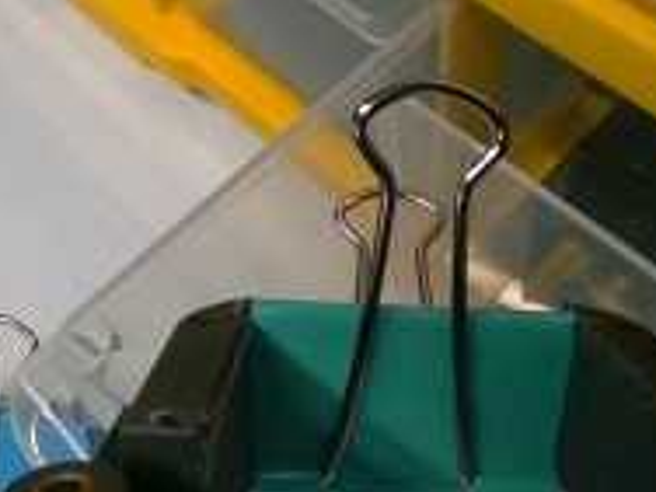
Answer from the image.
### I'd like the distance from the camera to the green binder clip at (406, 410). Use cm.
approx. 9.4 centimeters

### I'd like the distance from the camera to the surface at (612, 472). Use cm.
approx. 8.1 centimeters

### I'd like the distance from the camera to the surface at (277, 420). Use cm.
approx. 9.5 centimeters

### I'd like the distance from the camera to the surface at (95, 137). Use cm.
approx. 26.0 centimeters

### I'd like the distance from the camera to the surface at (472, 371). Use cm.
approx. 9.4 centimeters

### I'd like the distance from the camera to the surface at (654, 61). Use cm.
approx. 10.3 centimeters

